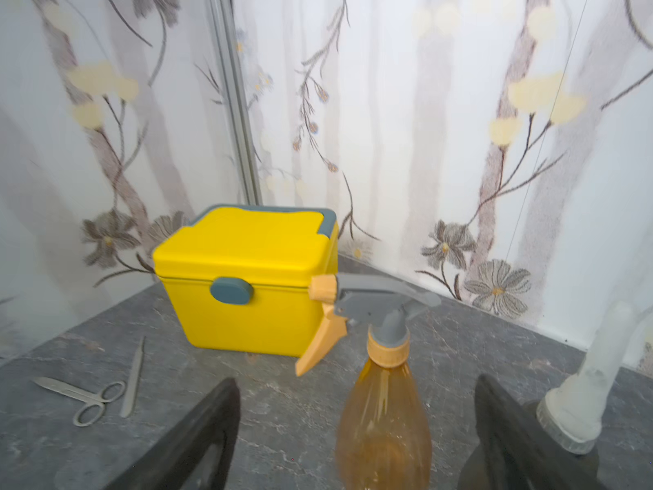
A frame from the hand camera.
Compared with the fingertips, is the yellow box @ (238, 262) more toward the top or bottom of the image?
top
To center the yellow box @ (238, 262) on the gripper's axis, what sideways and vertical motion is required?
134 millimeters to the left, 80 millimeters down
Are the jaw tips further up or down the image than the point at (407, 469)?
up
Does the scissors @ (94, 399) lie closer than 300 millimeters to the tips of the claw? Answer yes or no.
no
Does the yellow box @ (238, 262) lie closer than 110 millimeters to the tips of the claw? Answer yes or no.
no
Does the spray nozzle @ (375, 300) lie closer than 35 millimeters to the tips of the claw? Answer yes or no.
no
